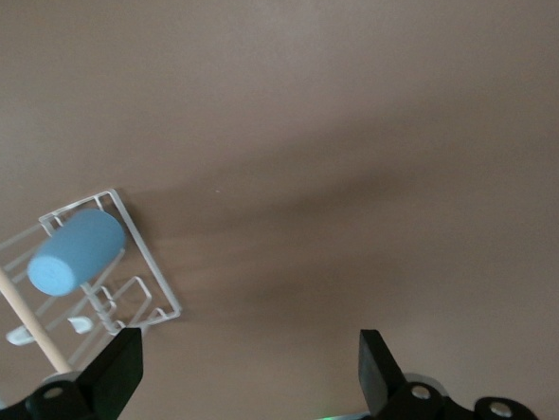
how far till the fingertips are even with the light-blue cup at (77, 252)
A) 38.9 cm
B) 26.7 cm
B) 26.7 cm

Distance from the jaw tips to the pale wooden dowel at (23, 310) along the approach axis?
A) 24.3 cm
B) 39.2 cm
A) 24.3 cm

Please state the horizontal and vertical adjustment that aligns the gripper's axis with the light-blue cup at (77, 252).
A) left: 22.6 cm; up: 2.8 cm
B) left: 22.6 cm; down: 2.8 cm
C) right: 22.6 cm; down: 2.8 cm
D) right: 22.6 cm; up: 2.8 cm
B) left: 22.6 cm; down: 2.8 cm

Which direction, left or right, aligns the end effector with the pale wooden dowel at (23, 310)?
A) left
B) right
A) left

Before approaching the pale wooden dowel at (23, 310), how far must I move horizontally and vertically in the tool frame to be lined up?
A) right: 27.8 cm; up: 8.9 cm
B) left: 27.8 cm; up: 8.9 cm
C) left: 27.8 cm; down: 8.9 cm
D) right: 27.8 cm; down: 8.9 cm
C) left: 27.8 cm; down: 8.9 cm

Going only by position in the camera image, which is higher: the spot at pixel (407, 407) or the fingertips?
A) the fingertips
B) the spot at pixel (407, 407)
A) the fingertips

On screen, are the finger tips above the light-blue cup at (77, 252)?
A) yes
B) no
B) no

